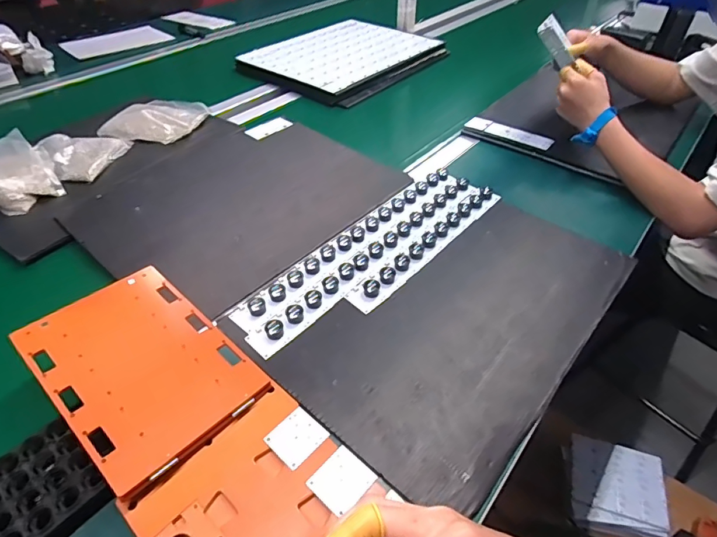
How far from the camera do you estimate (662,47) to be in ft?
4.171

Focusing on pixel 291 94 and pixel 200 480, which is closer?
pixel 200 480

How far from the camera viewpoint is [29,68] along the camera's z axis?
1150mm

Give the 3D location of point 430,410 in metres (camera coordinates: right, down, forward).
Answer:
(0.077, 0.153, 0.483)

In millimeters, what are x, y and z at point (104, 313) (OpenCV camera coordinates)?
(-282, 50, 498)

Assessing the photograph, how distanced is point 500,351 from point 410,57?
36.33 inches

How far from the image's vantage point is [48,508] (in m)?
0.393

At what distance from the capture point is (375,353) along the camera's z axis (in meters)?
0.535

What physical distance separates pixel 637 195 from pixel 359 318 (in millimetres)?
553

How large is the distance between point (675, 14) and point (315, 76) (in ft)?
3.071

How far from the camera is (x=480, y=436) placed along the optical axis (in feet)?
1.493

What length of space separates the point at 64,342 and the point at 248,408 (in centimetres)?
20.7

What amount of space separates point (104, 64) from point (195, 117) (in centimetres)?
59.4

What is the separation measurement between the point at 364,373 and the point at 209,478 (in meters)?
0.193

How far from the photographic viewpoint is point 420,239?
666 mm

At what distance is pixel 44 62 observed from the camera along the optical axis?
116.0cm

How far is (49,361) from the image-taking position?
0.449 m

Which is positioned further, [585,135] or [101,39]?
[101,39]

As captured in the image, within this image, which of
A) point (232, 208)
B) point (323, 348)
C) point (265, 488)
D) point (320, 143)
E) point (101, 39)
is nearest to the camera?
point (265, 488)

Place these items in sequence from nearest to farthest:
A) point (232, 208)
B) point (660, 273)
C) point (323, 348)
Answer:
point (323, 348) < point (232, 208) < point (660, 273)

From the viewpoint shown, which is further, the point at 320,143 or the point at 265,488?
the point at 320,143

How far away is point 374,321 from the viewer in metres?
0.565

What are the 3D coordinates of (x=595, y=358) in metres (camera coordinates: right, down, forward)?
(0.633, 0.240, 1.198)
